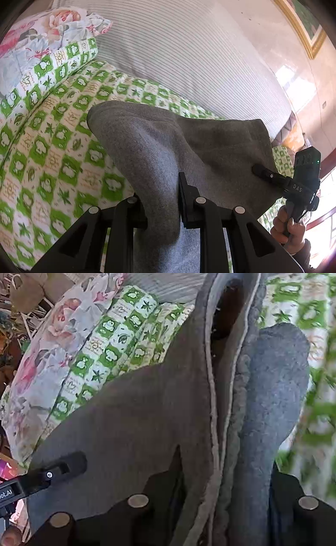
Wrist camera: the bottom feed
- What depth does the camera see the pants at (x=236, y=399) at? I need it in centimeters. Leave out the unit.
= 8.4
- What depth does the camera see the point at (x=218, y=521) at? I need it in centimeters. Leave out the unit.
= 8.0
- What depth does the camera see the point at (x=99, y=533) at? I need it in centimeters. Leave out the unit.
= 7.8
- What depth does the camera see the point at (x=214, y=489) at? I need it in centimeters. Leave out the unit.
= 8.4
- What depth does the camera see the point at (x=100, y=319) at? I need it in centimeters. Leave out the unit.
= 50.4
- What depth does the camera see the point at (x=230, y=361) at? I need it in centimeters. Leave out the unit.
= 8.6
